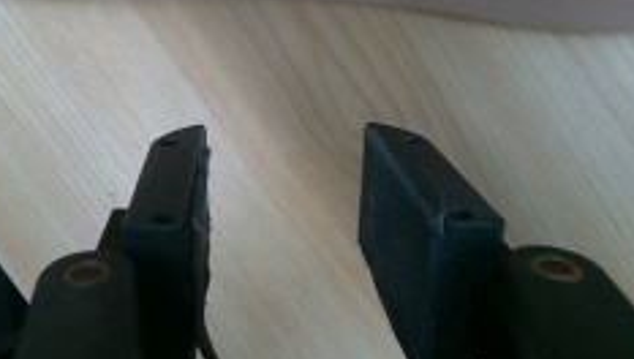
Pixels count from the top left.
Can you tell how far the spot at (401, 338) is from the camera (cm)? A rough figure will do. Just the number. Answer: 9
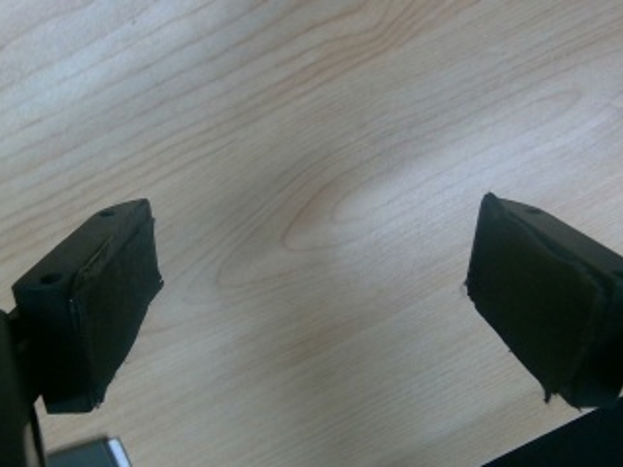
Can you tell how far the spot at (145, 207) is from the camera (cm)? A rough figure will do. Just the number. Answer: 10
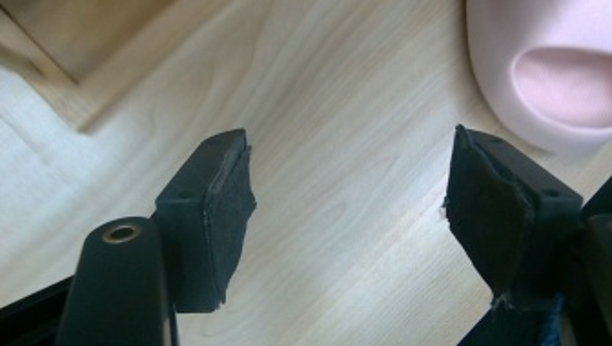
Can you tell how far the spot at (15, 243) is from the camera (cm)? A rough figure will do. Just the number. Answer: 25
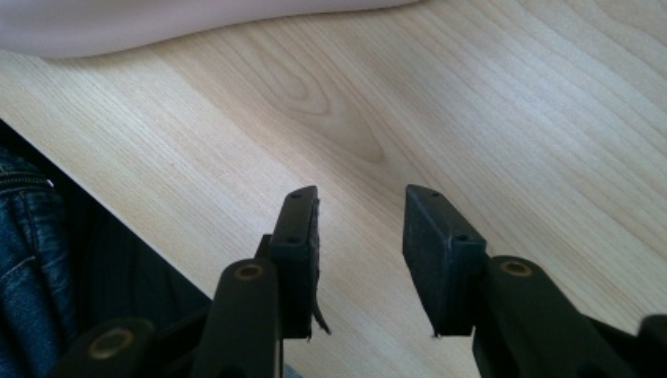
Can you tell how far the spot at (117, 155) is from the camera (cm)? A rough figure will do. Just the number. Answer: 18
